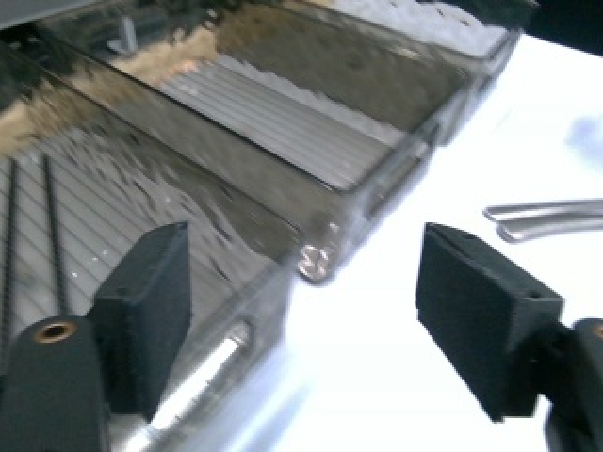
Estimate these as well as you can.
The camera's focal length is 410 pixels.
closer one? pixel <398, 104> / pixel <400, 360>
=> pixel <400, 360>
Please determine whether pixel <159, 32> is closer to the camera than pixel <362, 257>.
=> No
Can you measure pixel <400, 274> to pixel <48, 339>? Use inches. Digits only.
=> 9
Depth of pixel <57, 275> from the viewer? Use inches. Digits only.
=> 9
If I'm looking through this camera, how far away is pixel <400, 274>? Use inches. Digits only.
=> 10
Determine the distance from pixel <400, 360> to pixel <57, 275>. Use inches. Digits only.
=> 8
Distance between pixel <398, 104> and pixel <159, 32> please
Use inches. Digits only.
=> 9
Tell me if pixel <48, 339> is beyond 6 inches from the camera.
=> No
